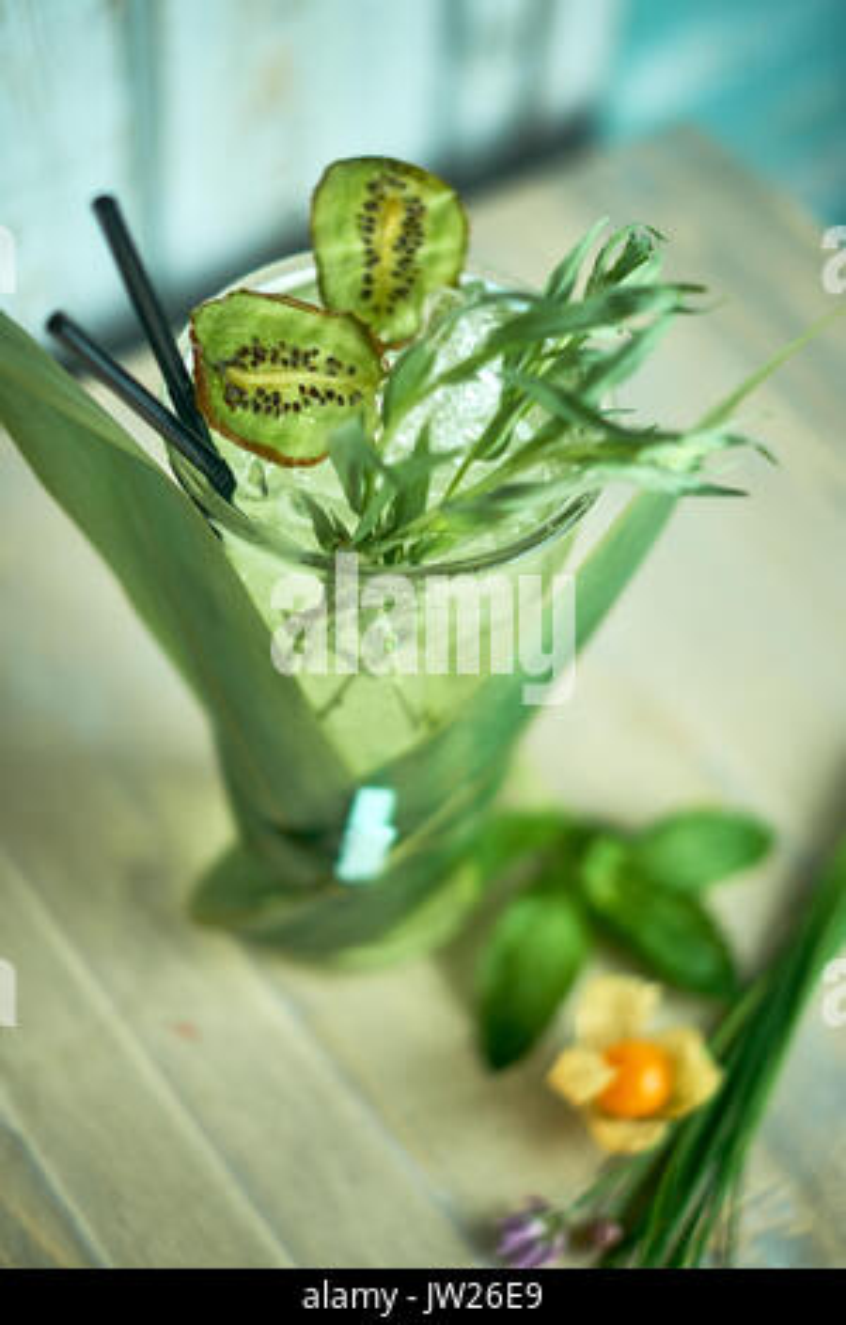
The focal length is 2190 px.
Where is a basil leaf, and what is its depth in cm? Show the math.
Position in the image: (528, 968)
Endpoints: (492, 1067), (556, 875)
Apparent span = sqrt((556 - 492)^2 + (1067 - 875)^2) = 202 px
Real span: about 4.8 cm
Distance = focal length * real span / apparent span = 2190 * 4.8 / 202 = 52.0 cm
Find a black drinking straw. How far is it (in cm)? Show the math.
Position in the image: (150, 317)
Endpoints: (102, 195), (212, 452)
Apparent span = sqrt((212 - 102)^2 + (452 - 195)^2) = 280 px
Real span: about 5.3 cm
Distance = focal length * real span / apparent span = 2190 * 5.3 / 280 = 41.5 cm
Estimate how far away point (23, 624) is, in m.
0.568
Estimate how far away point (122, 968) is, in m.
0.518
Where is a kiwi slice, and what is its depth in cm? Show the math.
Position in the image: (283, 373)
Endpoints: (193, 342), (373, 407)
Apparent span = sqrt((373 - 193)^2 + (407 - 342)^2) = 191 px
Real span: about 3.5 cm
Distance = focal length * real span / apparent span = 2190 * 3.5 / 191 = 40.1 cm
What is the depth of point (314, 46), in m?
0.655
